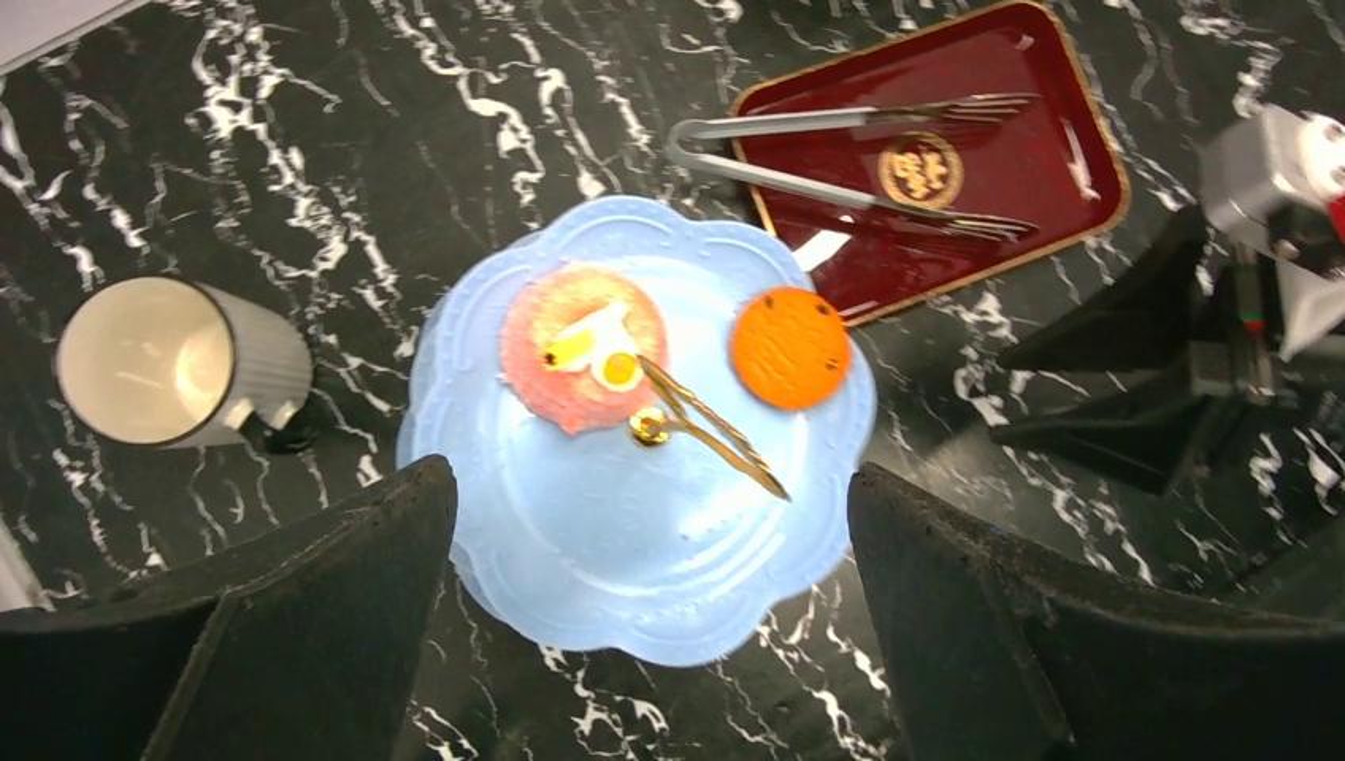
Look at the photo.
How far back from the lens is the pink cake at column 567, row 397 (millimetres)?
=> 212 millimetres
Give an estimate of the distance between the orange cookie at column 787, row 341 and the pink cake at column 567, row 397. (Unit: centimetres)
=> 8.0 centimetres
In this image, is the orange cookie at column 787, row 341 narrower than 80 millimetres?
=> yes
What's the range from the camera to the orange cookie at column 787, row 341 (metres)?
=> 0.240 metres
